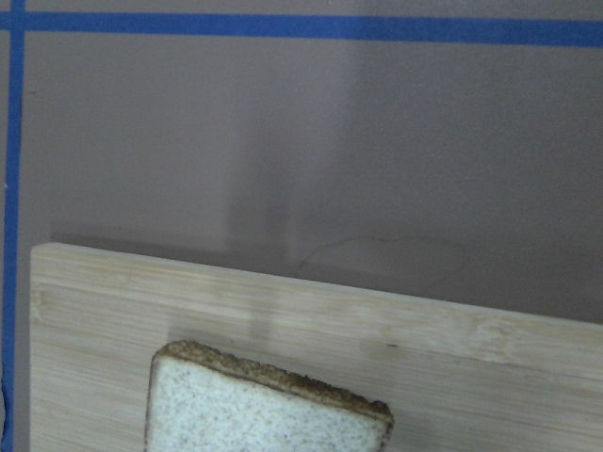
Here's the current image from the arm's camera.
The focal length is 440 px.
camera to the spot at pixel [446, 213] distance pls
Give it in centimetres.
Its depth is about 19.1 cm.
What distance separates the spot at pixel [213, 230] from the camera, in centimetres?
I'd estimate 22.0 cm.
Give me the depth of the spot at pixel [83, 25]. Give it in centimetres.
Estimated at 22.8 cm.
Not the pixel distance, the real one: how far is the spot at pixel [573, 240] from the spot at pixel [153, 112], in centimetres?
Roughly 20.3 cm in a straight line.
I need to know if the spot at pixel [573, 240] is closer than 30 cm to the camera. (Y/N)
Y
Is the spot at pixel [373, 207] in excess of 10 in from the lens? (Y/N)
N
